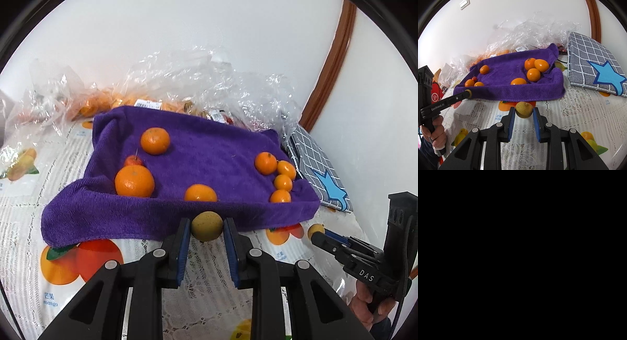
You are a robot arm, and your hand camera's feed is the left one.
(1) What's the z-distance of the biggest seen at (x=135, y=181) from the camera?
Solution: 13.7cm
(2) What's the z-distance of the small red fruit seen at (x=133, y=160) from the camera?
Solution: 16.7cm
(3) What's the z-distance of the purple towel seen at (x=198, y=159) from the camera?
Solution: 24.5cm
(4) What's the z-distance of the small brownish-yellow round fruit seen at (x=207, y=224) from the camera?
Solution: 11.9cm
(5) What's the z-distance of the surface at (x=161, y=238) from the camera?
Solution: 13.5cm
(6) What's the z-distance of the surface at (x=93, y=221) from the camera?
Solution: 10.3cm
